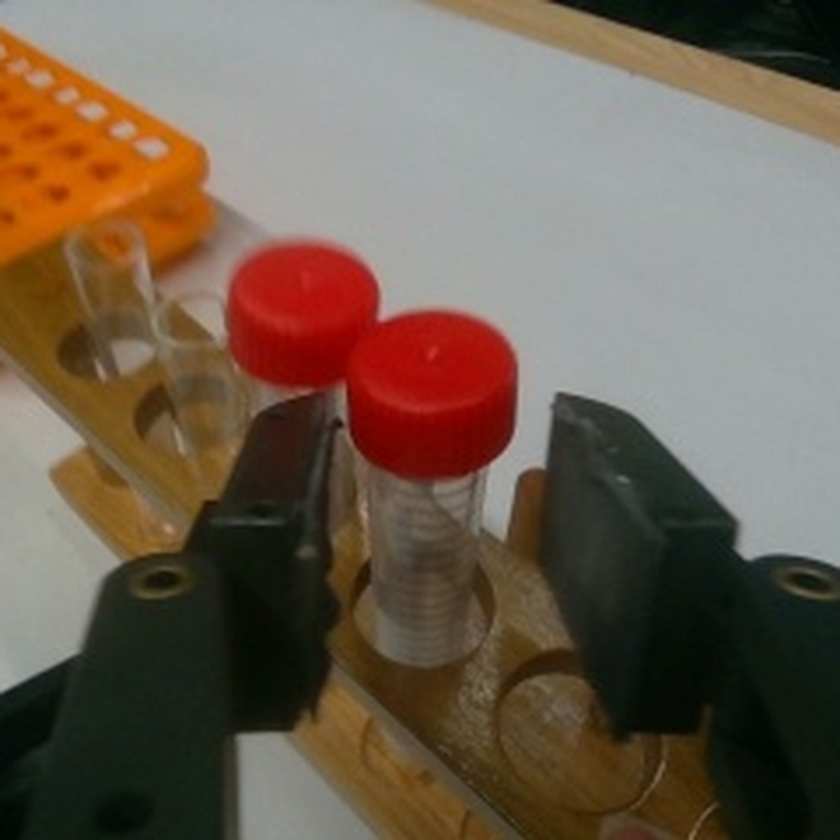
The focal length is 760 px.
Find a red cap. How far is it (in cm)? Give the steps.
Location: (432, 365)
Edges: (432, 313), (432, 477)
Apparent size = 477 − 313 = 164 px
Real size ≈ 1.7 cm
Depth = focal length × real size ÷ apparent size = 760 × 1.7 ÷ 164 = 7.9 cm
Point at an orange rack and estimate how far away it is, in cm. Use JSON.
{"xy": [33, 152], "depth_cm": 29.6}
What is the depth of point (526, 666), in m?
0.114
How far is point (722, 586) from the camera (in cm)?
7.1
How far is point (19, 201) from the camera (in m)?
0.273
